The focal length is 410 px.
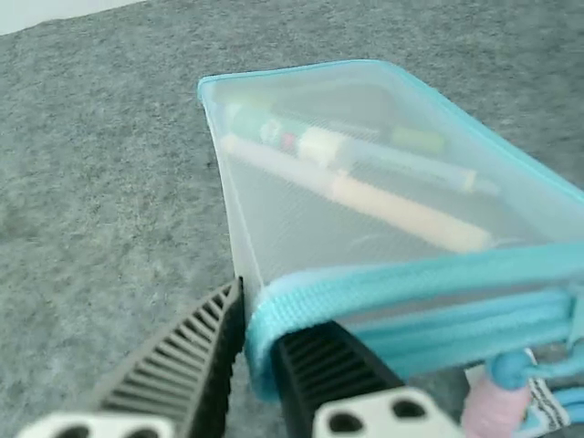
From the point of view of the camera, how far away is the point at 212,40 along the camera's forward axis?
0.353 meters

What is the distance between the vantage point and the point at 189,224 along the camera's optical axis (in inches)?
9.29

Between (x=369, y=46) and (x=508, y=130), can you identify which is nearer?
(x=508, y=130)

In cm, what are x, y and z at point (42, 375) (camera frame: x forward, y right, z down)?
(19.1, -11.5, 7.2)

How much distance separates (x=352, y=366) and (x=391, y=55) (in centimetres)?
27.8

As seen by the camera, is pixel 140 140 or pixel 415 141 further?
pixel 140 140

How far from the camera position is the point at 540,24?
30.0 centimetres

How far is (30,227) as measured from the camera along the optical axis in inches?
9.76

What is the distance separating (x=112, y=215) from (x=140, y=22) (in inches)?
9.00

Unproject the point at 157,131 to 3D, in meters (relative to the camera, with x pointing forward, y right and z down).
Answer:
(0.289, -0.093, -0.062)

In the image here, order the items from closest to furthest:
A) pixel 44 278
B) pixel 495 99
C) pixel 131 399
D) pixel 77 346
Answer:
pixel 131 399, pixel 77 346, pixel 44 278, pixel 495 99

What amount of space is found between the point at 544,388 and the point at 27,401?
0.219 m

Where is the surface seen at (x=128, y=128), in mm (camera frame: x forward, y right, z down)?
(295, -116, -66)

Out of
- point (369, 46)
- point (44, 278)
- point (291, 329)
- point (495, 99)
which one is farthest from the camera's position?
point (369, 46)

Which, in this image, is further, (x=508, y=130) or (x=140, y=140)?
(x=140, y=140)

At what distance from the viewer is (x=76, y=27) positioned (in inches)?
15.27

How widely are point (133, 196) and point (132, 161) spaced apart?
3.2cm

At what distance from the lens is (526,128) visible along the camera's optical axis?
0.785ft

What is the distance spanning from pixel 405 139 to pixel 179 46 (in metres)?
0.228

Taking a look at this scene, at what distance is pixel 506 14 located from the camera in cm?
31.9

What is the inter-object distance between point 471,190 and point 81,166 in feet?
0.787

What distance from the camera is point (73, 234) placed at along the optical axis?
0.241m

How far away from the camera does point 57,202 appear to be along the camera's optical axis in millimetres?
258
